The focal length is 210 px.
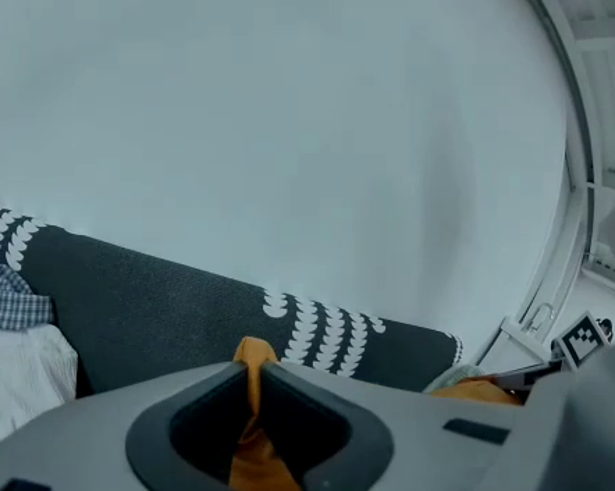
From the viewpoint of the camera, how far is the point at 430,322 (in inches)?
24.87

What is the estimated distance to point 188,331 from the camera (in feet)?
0.893

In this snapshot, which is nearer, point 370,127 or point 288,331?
point 288,331

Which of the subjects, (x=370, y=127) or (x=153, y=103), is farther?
(x=370, y=127)

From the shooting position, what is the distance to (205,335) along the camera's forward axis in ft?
0.931

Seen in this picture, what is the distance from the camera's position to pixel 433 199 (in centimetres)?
50.4

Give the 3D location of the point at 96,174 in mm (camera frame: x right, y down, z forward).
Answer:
(-339, -131, 231)

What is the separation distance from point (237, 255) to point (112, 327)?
0.803 ft

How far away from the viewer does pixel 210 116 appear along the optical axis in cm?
29.0

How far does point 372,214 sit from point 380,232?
0.047 meters

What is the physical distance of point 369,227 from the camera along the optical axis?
452mm

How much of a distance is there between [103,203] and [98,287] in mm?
147

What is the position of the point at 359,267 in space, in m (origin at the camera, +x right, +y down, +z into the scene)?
(0.115, 0.048, 0.467)

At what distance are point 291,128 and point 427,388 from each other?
30.44 inches

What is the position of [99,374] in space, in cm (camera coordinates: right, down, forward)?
(-33.3, 21.9, 19.9)

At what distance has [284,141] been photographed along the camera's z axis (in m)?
0.347

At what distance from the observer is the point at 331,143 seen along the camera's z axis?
1.244ft

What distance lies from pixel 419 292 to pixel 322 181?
41.4cm

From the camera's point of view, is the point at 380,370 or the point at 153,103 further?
the point at 380,370

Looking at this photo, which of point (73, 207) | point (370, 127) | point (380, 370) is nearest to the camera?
point (73, 207)

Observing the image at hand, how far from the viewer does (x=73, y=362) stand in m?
0.164

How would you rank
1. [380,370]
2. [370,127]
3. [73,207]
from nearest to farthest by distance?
[73,207], [370,127], [380,370]

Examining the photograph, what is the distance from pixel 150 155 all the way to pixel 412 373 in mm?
785
